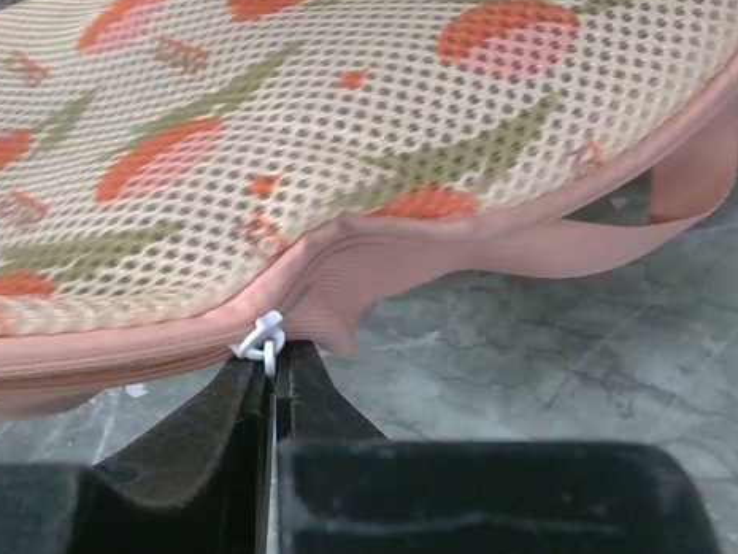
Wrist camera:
Pixel x=380, y=146 sits 13.5 centimeters from the camera.
Of pixel x=416, y=216 and pixel x=21, y=488, the one farther from the camera is pixel x=416, y=216.
Of pixel x=708, y=76 and pixel x=19, y=24, nearest the camera position is pixel x=708, y=76.
The camera sees pixel x=386, y=356 at a depth of 22.1 centimeters.
The estimated depth of pixel x=394, y=540 from the camera is 3.1 centimeters.
The direct distance between pixel x=21, y=488 and pixel x=394, y=540 works out to 1.8 centimeters.
distance from pixel x=708, y=76 to pixel x=380, y=146 is roughly 6.7 centimeters
